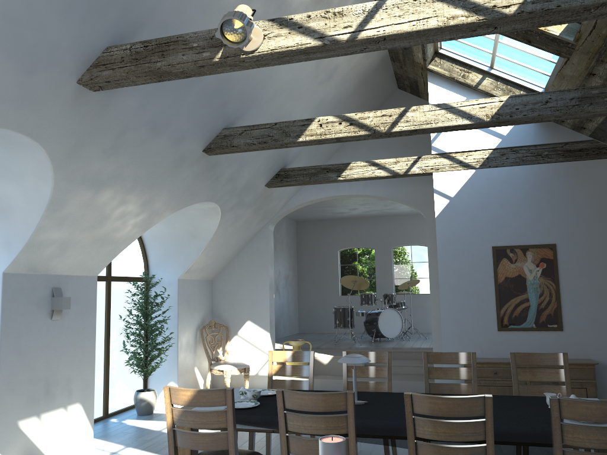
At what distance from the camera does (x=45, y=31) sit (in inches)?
129

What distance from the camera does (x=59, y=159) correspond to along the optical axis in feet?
13.8

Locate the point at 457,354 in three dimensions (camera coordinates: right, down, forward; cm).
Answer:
(139, 115, 475)

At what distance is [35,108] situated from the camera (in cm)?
367

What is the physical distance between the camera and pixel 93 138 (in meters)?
4.31

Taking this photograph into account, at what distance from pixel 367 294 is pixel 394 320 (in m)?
0.77

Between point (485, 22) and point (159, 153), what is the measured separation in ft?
10.7

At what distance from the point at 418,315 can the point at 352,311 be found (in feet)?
8.21

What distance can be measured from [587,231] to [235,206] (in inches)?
177

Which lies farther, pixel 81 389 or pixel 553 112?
pixel 81 389

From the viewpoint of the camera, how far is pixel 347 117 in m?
5.25

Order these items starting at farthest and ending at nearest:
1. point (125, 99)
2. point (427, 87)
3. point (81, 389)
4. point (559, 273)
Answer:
1. point (427, 87)
2. point (559, 273)
3. point (81, 389)
4. point (125, 99)

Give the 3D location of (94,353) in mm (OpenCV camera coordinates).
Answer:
(-2353, 1425, 5919)

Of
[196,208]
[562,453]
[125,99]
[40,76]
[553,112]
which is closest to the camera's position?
[562,453]

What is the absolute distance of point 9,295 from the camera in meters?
4.83

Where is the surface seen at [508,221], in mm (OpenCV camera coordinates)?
(2565, -71, 6584)

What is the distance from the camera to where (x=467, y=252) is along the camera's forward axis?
667 cm

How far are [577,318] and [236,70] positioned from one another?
5.05m

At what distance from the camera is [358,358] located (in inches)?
152

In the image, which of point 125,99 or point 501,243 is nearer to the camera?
point 125,99

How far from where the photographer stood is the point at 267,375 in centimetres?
852

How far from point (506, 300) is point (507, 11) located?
169 inches

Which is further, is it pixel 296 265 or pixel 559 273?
pixel 296 265
